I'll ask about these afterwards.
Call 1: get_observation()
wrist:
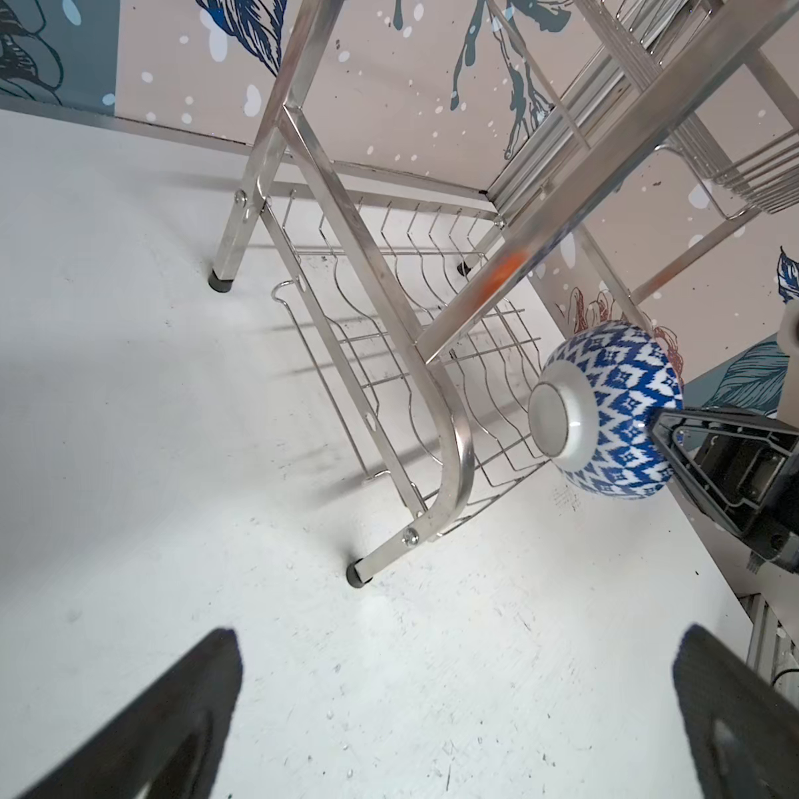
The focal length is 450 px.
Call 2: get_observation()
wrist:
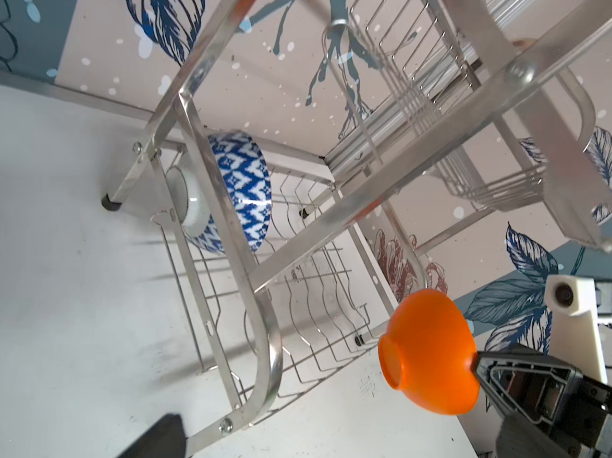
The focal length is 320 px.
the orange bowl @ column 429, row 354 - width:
88 millimetres.
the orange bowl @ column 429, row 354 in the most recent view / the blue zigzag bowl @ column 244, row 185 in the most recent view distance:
205 millimetres.
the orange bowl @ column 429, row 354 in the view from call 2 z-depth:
276 millimetres.
